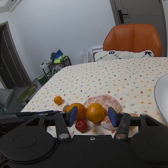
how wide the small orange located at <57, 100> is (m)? 0.027
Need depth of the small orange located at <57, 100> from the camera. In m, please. 0.265
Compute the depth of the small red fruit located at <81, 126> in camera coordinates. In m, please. 0.176
